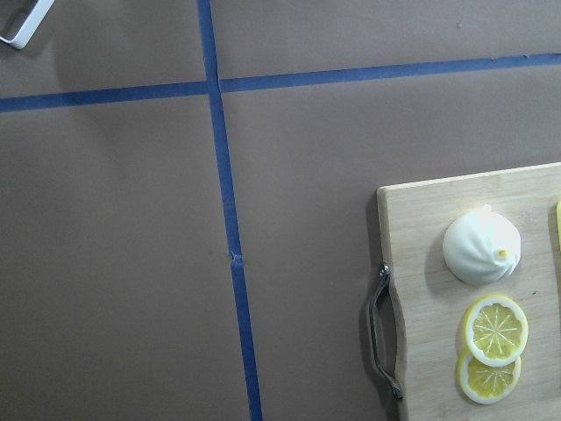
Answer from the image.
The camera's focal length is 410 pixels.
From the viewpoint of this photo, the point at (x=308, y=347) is 0.337 meters away.
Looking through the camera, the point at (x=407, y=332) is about 0.332 meters away.
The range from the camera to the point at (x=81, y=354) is 0.311 meters.
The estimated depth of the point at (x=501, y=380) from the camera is 0.344 meters.
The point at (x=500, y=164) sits 0.351 meters from the camera.
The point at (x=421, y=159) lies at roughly 0.341 meters from the camera.
